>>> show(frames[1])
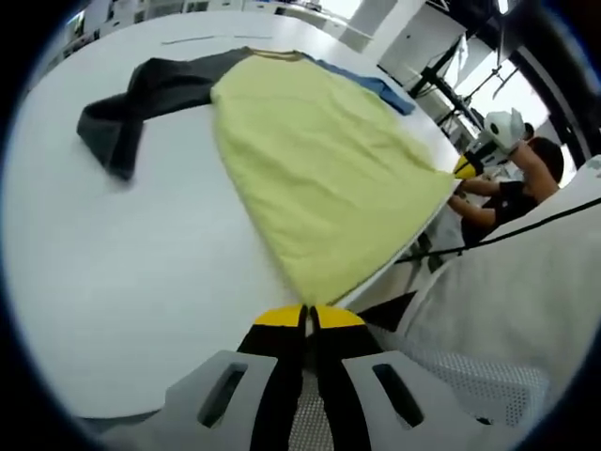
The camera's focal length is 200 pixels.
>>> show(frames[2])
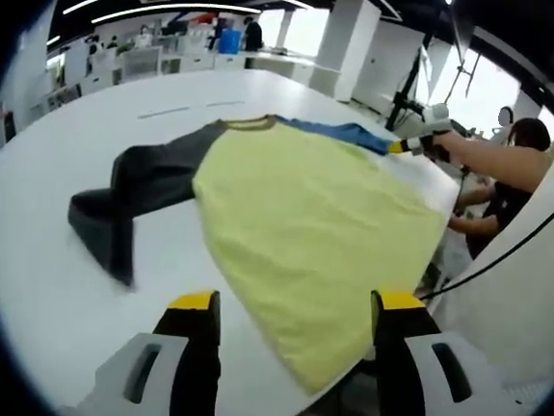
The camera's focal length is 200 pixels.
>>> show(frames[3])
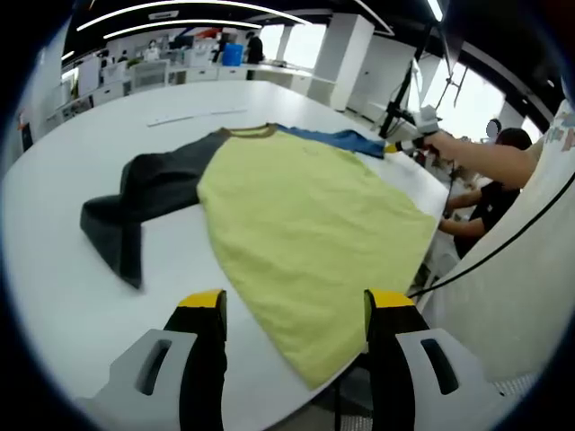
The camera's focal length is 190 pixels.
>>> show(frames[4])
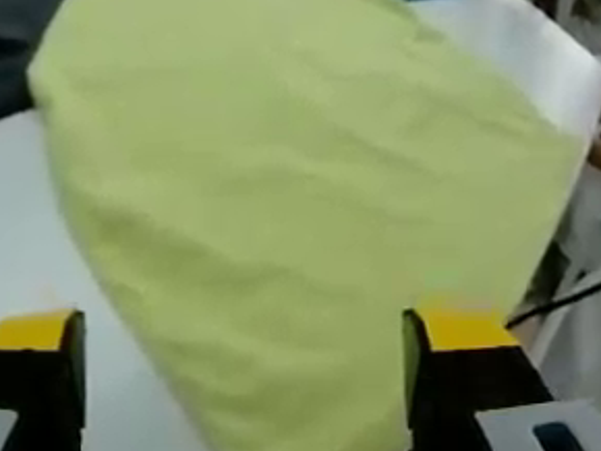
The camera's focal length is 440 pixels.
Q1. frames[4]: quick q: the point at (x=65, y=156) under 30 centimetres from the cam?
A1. Yes

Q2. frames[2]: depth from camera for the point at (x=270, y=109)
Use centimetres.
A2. The camera is 50.3 centimetres from the point at (x=270, y=109).

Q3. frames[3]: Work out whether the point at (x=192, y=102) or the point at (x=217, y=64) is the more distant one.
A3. The point at (x=217, y=64) is the more distant one.

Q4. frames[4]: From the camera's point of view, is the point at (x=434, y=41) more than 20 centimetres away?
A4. Yes

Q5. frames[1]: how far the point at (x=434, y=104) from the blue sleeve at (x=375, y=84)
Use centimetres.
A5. roughly 173.4 centimetres

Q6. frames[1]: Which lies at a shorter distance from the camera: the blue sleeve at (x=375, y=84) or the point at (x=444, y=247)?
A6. Should be the blue sleeve at (x=375, y=84).

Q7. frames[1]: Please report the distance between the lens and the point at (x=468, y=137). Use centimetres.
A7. Around 135.7 centimetres.

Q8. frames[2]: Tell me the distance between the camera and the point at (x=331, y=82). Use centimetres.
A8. The depth is 346.4 centimetres.

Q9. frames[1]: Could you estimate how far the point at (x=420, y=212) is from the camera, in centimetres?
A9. 23.8 centimetres from the camera.

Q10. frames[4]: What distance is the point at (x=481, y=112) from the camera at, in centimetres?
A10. 31.7 centimetres, roughly.

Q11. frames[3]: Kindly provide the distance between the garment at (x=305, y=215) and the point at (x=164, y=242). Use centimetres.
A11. approx 17.4 centimetres

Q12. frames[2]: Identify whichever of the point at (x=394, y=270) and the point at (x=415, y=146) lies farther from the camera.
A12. Farther: the point at (x=415, y=146)

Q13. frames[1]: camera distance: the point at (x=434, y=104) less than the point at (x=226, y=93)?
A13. No

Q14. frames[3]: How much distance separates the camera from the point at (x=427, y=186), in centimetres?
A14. 45.2 centimetres from the camera.

